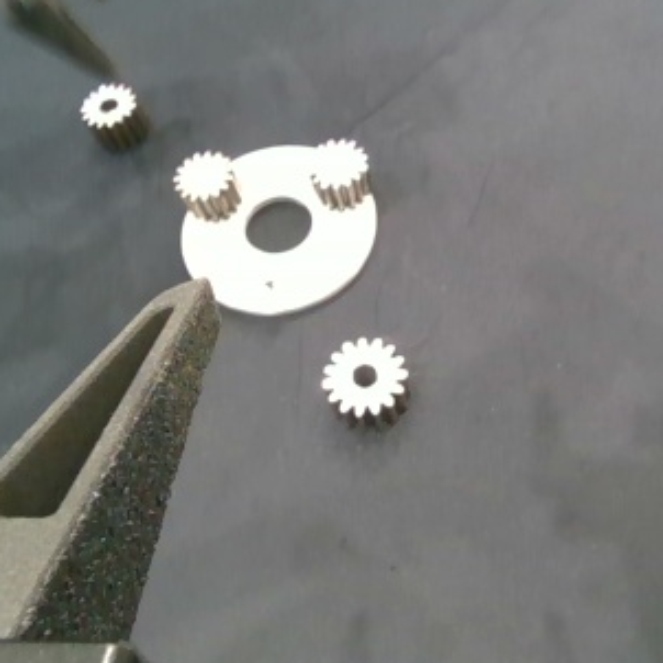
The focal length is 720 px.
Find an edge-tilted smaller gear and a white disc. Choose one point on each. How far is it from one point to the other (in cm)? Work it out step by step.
Edge-tilted smaller gear: at (113, 113), depth ~ 53.3 cm
White disc: at (268, 284), depth ~ 48.2 cm
Offset across the image ~ 18.5 cm
Depth offset = 53.3 - 48.2 = 5.1 cm
Total distance = sqrt(offset across the image**2 + depth offset**2) = sqrt(18.5**2 + 5.1**2) = 19.2 cm
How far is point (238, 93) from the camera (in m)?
0.567
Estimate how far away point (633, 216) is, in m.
0.499
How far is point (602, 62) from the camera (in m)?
0.560
